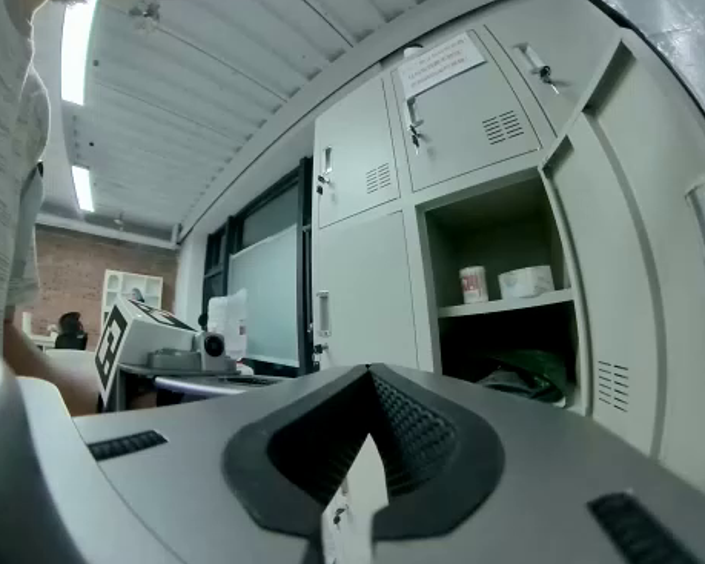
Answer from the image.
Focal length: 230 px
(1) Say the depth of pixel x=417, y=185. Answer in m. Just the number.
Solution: 0.442
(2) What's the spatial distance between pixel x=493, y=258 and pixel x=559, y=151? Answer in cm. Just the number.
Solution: 43.8
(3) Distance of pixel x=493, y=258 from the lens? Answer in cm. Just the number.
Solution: 63.7
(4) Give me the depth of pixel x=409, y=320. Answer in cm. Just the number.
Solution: 44.1
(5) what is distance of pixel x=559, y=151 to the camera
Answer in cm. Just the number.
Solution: 23.6
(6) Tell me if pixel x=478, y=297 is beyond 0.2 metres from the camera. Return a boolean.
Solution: true
